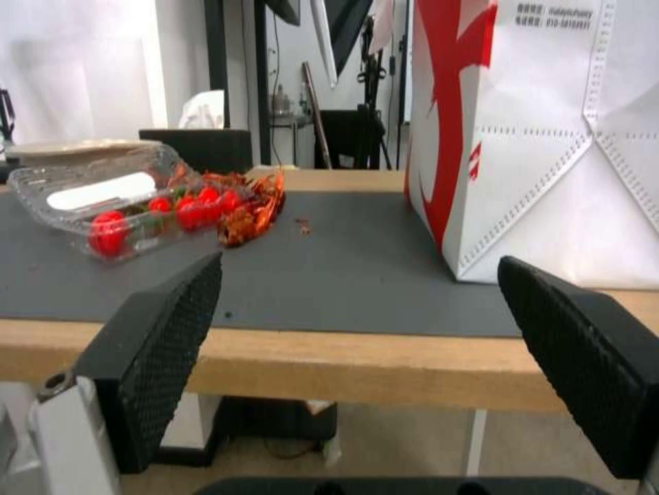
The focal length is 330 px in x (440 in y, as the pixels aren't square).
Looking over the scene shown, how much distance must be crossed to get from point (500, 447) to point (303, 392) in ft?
4.15

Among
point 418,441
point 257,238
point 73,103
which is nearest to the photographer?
point 257,238

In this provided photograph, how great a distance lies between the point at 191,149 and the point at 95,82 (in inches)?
11.57

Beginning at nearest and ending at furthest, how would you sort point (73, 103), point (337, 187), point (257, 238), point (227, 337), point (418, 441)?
point (227, 337) → point (257, 238) → point (337, 187) → point (73, 103) → point (418, 441)

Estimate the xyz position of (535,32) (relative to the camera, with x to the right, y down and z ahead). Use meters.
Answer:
(0.144, -0.112, 0.233)

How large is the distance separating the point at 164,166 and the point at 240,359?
407 mm

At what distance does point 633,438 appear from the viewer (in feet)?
0.23

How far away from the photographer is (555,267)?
0.868 feet

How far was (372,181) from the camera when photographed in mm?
682

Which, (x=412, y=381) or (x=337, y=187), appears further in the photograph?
(x=337, y=187)

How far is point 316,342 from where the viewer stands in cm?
20.9

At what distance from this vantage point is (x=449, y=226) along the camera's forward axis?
11.49 inches

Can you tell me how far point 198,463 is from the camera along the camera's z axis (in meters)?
1.15

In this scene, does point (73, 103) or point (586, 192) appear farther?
point (73, 103)

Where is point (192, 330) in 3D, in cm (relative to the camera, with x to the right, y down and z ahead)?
(-4.0, 1.8, 9.7)

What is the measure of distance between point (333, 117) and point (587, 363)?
2.87 m

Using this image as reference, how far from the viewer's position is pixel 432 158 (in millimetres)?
336

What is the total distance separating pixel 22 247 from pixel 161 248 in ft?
0.52

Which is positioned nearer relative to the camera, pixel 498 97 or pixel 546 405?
pixel 546 405

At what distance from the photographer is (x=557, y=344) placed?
91 millimetres

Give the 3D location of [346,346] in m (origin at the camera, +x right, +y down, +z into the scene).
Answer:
(0.010, 0.045, 0.205)

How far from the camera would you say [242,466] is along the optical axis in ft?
3.79

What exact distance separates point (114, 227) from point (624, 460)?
1.194 ft
